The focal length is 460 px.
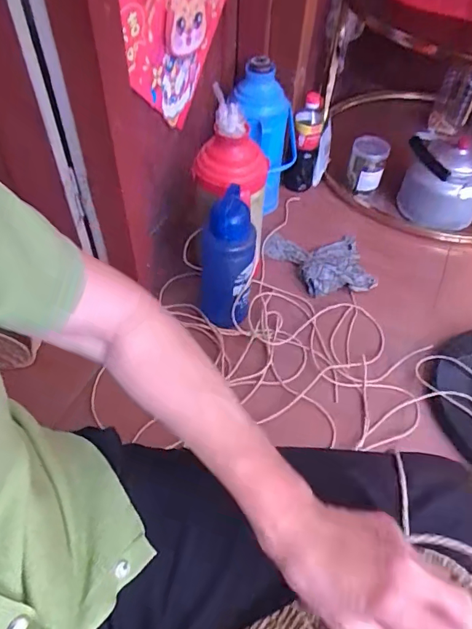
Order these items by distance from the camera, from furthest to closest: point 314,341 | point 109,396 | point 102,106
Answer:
point 314,341, point 109,396, point 102,106

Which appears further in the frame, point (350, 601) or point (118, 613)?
point (118, 613)

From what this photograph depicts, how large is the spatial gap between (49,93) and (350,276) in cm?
71.7

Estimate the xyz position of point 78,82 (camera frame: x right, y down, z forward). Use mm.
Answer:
(-218, -321, 629)

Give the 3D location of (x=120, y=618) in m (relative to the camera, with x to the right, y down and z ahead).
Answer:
(-0.091, 0.241, 0.361)

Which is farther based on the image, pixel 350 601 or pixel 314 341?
pixel 314 341

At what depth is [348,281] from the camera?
1.064 meters

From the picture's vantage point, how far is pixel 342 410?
0.925 m

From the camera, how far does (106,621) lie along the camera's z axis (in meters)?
0.349

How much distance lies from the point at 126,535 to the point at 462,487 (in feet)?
0.972

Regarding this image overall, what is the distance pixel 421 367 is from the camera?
3.128 ft

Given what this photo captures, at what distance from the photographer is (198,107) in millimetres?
1106

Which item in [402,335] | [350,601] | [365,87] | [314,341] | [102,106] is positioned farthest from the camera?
[365,87]

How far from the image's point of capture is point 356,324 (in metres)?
1.052

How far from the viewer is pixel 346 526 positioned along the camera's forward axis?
323 mm

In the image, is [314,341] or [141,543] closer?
[141,543]

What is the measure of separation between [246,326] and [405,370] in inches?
13.56

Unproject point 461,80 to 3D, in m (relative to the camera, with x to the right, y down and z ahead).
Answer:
(0.626, -0.650, 1.267)

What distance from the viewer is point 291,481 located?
344 millimetres

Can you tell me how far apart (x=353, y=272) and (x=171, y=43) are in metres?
0.617

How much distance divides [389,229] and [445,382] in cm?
44.7

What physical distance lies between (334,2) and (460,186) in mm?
505

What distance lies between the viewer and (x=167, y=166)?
1031 mm
